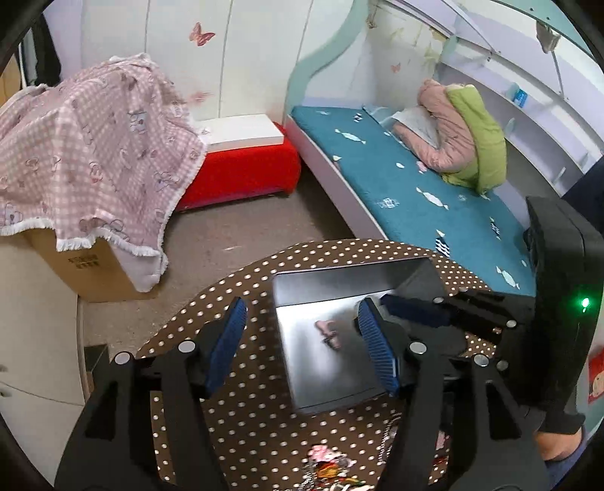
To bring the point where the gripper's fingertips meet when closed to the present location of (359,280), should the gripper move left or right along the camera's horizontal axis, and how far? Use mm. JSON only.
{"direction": "right", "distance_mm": 47}

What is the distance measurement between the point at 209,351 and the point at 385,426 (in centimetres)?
17.8

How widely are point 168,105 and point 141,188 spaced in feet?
1.23

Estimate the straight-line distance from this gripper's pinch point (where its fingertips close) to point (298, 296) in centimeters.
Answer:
5.3

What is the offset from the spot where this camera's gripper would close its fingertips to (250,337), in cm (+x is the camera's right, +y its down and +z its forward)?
(-4.4, 4.6, 5.4)

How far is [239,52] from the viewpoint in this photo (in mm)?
825

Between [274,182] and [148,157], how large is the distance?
0.65 m

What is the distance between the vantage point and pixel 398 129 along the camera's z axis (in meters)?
1.16

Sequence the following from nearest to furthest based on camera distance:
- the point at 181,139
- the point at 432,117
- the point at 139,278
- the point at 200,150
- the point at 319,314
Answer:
the point at 319,314
the point at 139,278
the point at 181,139
the point at 200,150
the point at 432,117

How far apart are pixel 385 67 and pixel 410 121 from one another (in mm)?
467

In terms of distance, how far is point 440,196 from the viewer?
921mm

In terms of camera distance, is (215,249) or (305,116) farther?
(305,116)

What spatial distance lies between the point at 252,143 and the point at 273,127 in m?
0.18

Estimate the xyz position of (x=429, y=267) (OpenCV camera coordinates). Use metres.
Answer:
(0.115, 0.022, 0.187)

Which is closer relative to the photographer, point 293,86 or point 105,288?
point 105,288

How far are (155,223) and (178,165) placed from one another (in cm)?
26.9

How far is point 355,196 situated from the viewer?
0.83 m

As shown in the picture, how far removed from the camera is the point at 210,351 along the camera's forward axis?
3.05 inches

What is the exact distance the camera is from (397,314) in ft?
0.55

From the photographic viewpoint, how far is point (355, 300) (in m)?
0.21

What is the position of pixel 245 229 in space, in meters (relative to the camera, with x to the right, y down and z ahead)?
(-0.282, -0.069, 1.142)

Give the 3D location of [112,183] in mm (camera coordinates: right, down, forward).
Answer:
(-506, -159, 447)

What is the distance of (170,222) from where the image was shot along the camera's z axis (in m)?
1.07

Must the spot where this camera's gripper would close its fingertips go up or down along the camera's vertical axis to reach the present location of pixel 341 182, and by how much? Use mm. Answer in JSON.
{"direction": "up", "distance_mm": 275}

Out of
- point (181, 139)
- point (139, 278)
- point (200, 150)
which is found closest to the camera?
point (139, 278)

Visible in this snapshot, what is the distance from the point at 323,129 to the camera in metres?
1.06
